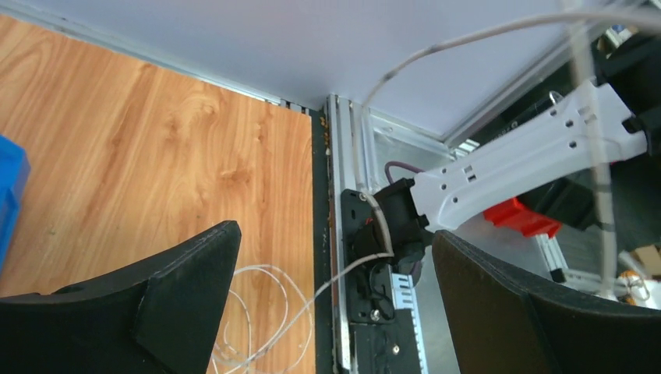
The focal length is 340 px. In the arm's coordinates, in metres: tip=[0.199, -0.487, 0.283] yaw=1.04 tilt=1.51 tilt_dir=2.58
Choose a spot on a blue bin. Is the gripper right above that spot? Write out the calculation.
Blue bin: at (15, 165)
Spot straight below the gripper: (221, 345)
Gap right in the picture ~ -0.213 m
Gap up in the picture ~ 0.108 m
Picture right, in the arm's axes = (cos(yaw), sin(yaw)) = (cos(1.04), sin(1.04)) = (0.506, 0.862)
Picture up, in the arm's axes = (-sin(yaw), cos(yaw)) = (-0.862, 0.506)
Move = gap right * picture right + gap up * picture up = -0.213 * (0.506, 0.862) + 0.108 * (-0.862, 0.506) = (-0.201, -0.129) m
Target = tip + move = (0.199, -0.487) + (-0.201, -0.129) = (-0.002, -0.616) m
Distance to move = sqrt((-0.201)**2 + (-0.129)**2) = 0.239 m
Lined up (within 0.02 m)? 0.239 >= 0.02, so no
